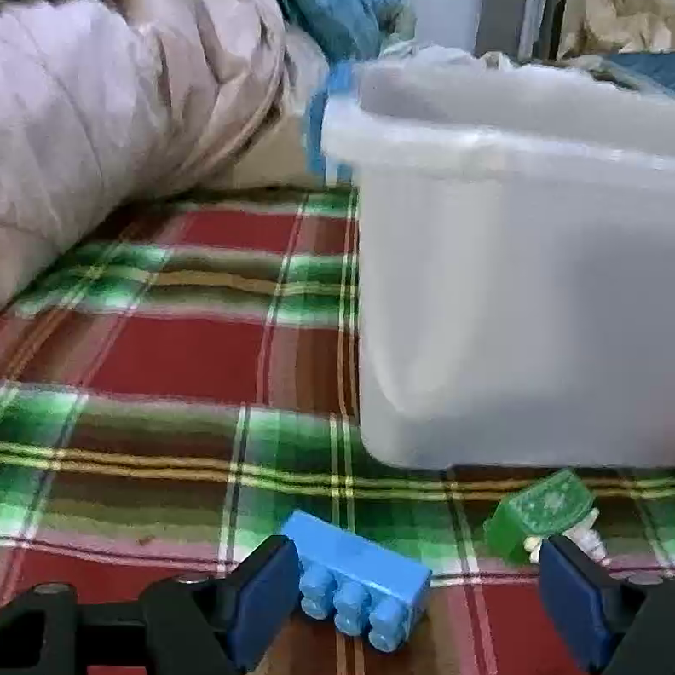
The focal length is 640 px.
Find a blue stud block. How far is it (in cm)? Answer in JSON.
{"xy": [372, 590], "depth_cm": 18.1}
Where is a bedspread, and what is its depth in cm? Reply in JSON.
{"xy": [159, 401], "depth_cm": 27.0}
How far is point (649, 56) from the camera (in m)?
1.168
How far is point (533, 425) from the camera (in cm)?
24.8
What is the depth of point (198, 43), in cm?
39.7
